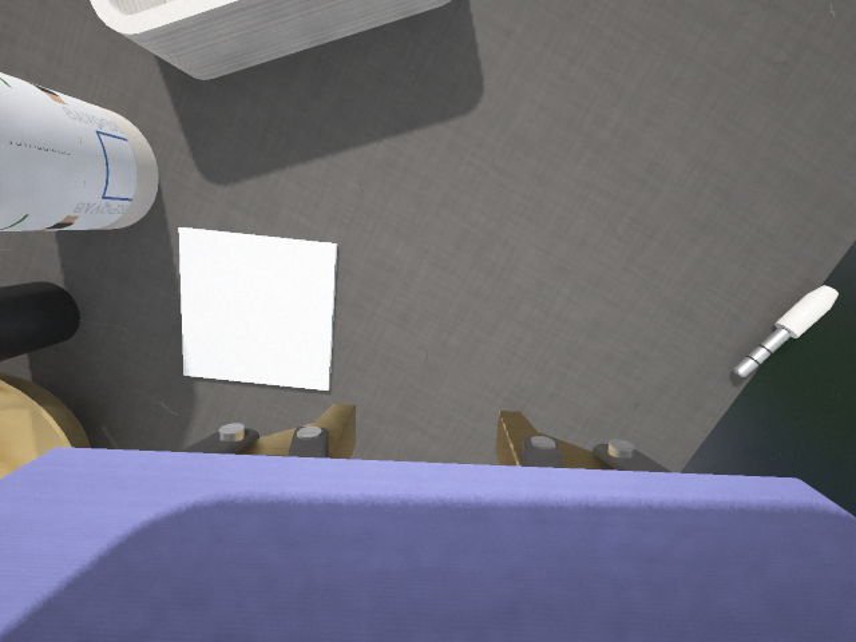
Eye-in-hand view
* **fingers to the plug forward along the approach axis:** 0.103m
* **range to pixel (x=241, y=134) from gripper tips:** 0.170m
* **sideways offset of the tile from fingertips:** left by 0.087m
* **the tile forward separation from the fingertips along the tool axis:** 0.111m
